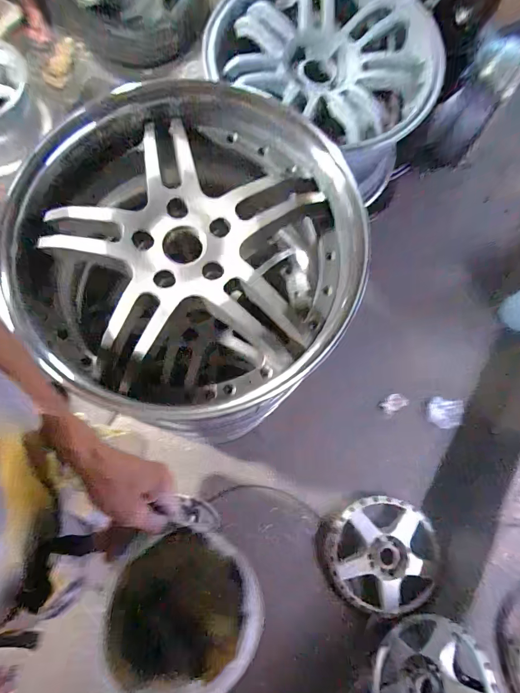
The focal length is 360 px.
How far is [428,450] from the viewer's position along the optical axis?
4.362ft

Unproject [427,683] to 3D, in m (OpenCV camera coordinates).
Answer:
(0.452, 0.925, 0.934)

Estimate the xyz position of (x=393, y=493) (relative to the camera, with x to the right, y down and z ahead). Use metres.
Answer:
(0.474, 0.545, 1.312)

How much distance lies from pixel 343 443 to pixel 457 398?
17.43 inches

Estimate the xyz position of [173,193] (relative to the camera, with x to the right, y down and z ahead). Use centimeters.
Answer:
(-13.2, -21.7, 55.3)

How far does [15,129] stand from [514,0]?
219.0cm

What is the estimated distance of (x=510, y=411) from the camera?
1.34 metres

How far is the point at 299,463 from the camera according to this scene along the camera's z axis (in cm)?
148.2

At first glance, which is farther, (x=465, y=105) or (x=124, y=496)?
(x=465, y=105)

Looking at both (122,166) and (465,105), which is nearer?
(122,166)

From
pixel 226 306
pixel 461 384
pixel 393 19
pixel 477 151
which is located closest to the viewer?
pixel 226 306

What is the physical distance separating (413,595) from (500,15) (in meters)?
2.46

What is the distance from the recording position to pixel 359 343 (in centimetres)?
156.9

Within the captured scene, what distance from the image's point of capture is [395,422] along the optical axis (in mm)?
1392

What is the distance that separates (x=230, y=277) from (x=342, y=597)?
1.16 m

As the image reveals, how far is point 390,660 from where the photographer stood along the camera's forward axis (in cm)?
103.3

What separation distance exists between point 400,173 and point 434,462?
1.10 meters

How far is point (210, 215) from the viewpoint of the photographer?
21.00 inches

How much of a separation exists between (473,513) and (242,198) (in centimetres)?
123.0

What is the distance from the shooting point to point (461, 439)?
51.89 inches

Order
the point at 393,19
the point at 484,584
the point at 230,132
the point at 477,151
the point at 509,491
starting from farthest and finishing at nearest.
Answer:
the point at 477,151
the point at 509,491
the point at 484,584
the point at 393,19
the point at 230,132

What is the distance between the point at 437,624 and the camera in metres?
1.04

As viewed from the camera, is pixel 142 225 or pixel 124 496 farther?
pixel 142 225
